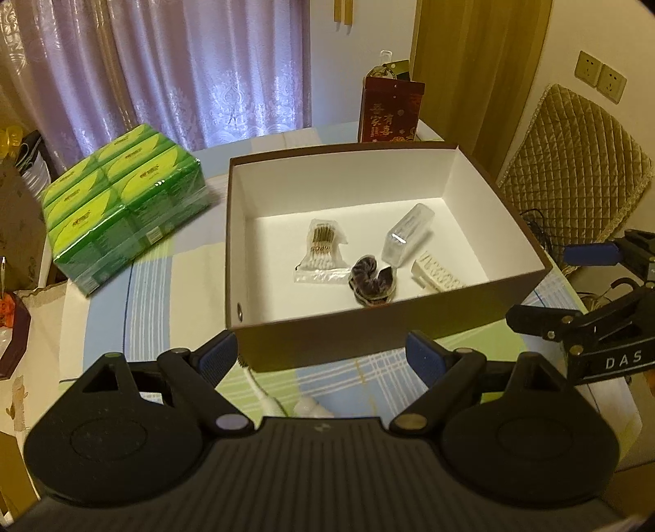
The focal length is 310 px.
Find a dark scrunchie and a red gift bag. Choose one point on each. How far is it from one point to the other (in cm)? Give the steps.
Dark scrunchie: pixel (372, 282), depth ≈ 35.5 cm
Red gift bag: pixel (389, 107), depth ≈ 47.6 cm
Offset across the image ≈ 29.7 cm
Depth offset = 47.6 − 35.5 = 12.1 cm
Total distance = √(offset across the image² + depth offset²) = √(29.7² + 12.1²) = 32.1 cm
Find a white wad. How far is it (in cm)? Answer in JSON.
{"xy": [311, 406], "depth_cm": 27.7}
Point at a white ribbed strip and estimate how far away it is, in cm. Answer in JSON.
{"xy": [437, 276], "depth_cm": 34.8}
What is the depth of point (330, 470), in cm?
4.6
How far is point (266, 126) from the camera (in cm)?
145.1
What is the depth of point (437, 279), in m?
0.346
